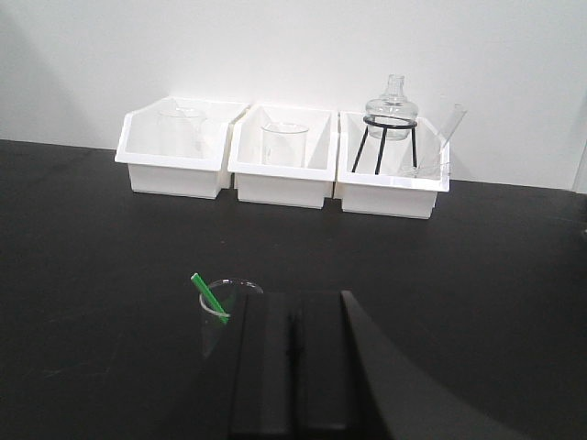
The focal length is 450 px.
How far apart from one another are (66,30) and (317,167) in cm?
51.3

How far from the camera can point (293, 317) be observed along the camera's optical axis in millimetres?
105

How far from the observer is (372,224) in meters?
0.632

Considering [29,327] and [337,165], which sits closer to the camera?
[29,327]

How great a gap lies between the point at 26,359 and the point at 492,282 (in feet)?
1.500

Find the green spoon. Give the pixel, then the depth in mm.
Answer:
(208,298), 319 mm

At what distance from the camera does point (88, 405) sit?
31.4 centimetres

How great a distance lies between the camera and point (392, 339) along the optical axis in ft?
1.318

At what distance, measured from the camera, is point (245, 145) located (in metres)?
0.676

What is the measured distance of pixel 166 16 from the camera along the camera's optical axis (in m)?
0.790

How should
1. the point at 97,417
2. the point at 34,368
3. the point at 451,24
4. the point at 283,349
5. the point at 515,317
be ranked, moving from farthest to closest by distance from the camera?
1. the point at 451,24
2. the point at 515,317
3. the point at 34,368
4. the point at 97,417
5. the point at 283,349

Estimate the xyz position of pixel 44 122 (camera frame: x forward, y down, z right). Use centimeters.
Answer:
(87.7, -15.7, -47.6)

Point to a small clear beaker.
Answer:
[217, 322]

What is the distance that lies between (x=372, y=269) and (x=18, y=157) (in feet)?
2.159

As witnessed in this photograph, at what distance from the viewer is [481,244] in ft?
1.961

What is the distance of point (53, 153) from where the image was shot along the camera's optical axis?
0.836 metres

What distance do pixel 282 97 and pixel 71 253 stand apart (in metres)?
0.466

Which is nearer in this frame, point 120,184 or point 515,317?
point 515,317

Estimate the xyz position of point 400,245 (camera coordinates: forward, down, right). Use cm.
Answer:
(57.8, 5.3, 13.8)
